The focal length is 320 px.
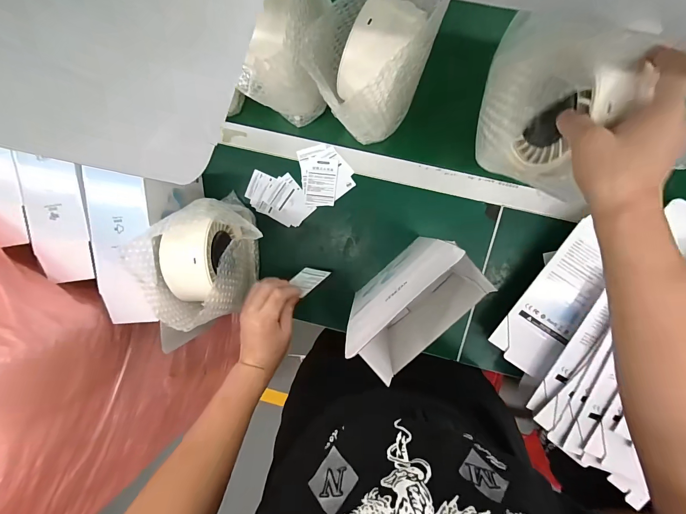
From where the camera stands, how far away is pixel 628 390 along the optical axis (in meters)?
0.28

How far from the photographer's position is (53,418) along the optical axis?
1.401ft

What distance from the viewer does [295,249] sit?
60.5 centimetres

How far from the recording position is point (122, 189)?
0.45 metres

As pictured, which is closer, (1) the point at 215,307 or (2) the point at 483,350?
(1) the point at 215,307

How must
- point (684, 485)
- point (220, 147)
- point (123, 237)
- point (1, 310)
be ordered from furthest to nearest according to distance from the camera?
point (220, 147), point (123, 237), point (1, 310), point (684, 485)

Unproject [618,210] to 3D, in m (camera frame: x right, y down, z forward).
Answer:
(0.244, -0.042, 0.281)

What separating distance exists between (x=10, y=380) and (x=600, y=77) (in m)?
0.70

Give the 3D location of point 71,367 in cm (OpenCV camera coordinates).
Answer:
(-36.6, 14.8, 42.7)

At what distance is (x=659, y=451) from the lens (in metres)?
0.26

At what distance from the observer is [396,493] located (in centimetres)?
23.9

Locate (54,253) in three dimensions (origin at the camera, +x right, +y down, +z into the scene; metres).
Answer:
(-0.429, -0.005, 0.472)

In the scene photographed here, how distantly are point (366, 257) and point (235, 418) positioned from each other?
1.114 feet

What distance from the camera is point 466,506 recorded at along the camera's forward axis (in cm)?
22.7

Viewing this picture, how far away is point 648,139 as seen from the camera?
279 mm

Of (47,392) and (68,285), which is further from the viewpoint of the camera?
(68,285)

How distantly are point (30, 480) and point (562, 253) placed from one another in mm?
839

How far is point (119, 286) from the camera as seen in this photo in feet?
1.58

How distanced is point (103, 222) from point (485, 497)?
55.6cm

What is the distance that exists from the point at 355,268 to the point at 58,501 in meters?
0.62

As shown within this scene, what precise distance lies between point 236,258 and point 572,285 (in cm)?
55.0

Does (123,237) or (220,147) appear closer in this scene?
(123,237)

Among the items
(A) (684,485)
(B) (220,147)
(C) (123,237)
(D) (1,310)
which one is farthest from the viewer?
(B) (220,147)
